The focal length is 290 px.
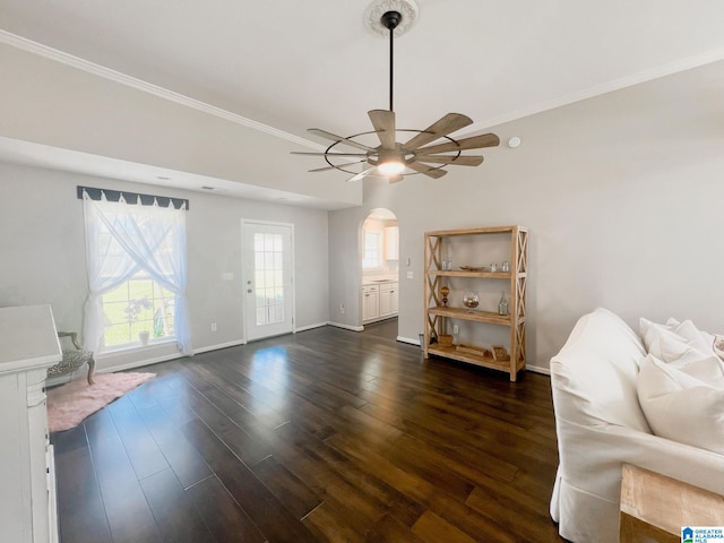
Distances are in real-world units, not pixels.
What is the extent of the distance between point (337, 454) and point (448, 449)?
0.84 metres

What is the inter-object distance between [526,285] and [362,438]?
8.97 feet

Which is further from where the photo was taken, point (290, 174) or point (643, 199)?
point (290, 174)

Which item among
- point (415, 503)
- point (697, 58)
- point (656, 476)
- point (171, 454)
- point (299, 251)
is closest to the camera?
point (656, 476)

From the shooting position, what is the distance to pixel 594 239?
3.19 m

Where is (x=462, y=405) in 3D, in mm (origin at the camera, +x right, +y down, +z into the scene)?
(984, 1318, 2848)

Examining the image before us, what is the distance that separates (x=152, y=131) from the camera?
2.97 meters

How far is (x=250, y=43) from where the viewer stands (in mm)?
2365

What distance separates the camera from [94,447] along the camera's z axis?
2.26 meters

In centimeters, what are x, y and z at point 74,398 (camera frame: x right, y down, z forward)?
(-294, 130, 296)

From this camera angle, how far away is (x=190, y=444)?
2.29 m

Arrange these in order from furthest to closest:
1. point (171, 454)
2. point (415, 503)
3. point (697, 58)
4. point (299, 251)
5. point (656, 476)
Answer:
point (299, 251) → point (697, 58) → point (171, 454) → point (415, 503) → point (656, 476)

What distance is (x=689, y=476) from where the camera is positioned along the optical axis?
1.13 meters

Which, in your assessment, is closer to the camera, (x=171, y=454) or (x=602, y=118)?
(x=171, y=454)

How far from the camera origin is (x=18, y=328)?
50.3 inches

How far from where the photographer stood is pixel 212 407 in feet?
9.27

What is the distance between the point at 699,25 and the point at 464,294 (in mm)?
3188

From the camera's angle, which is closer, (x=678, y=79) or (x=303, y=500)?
(x=303, y=500)

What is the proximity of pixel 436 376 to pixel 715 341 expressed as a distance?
2.41 m

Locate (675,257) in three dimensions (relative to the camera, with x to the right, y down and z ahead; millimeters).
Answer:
(3015, -136, 2781)

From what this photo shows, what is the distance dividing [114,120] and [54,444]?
9.30 feet

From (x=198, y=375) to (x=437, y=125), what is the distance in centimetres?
380

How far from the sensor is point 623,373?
5.63ft
